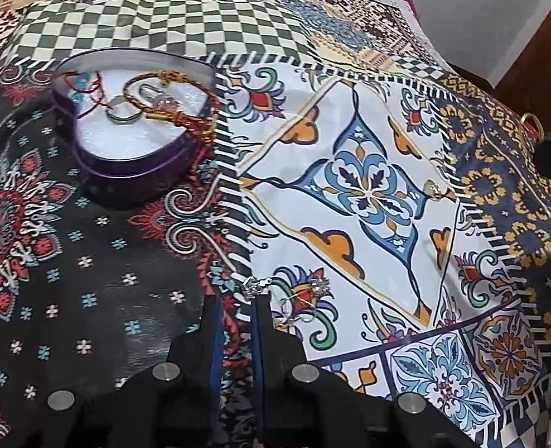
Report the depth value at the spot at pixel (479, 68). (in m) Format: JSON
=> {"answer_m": 1.843}
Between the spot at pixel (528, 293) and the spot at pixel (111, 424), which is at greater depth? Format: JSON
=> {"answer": "spot at pixel (528, 293)"}
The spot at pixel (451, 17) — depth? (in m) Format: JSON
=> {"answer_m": 1.488}
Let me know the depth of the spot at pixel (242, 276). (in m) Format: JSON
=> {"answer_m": 0.160}
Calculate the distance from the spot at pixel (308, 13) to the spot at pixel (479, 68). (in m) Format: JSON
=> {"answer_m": 2.196}
